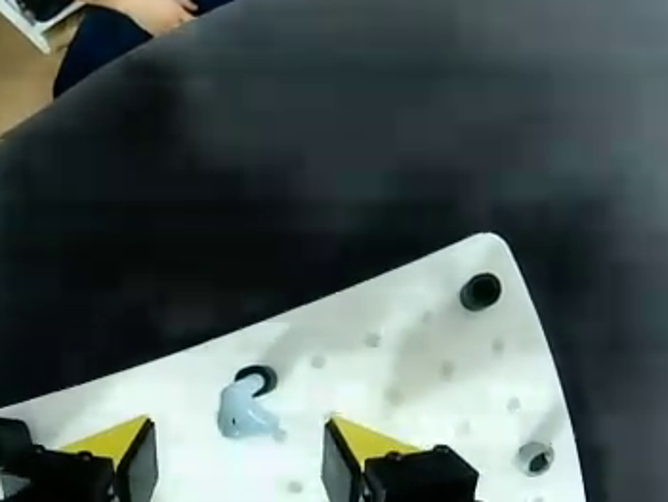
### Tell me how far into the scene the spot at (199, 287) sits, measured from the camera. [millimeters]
154

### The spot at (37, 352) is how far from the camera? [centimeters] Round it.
15

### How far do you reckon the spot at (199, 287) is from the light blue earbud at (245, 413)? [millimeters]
62

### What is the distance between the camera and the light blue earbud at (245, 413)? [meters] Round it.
0.11

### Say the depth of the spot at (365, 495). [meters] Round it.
0.08

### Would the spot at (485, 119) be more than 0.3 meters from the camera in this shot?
No

